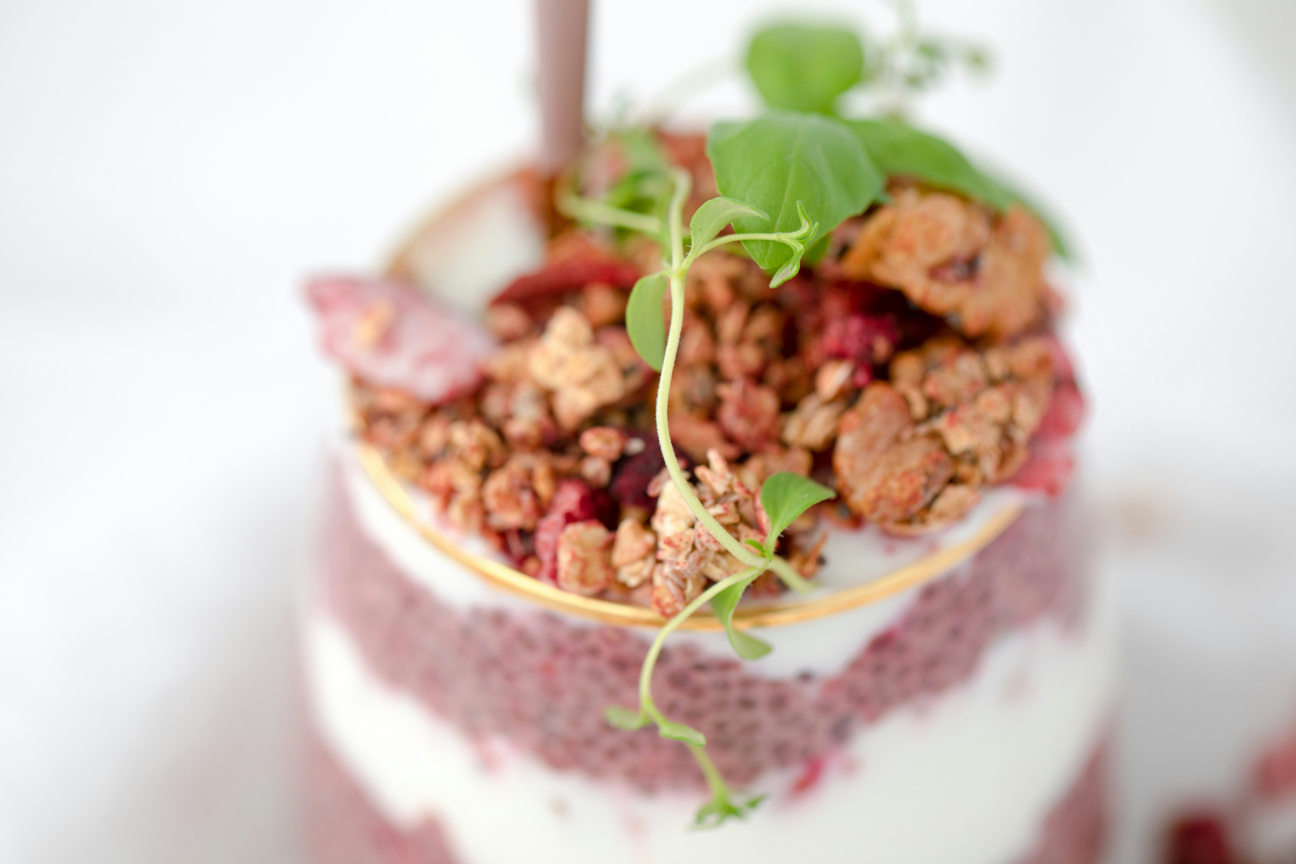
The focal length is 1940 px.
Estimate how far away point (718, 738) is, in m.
0.20
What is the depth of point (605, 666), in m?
0.20
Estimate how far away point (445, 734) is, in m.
0.21
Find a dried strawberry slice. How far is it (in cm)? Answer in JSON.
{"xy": [398, 337], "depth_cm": 21.3}
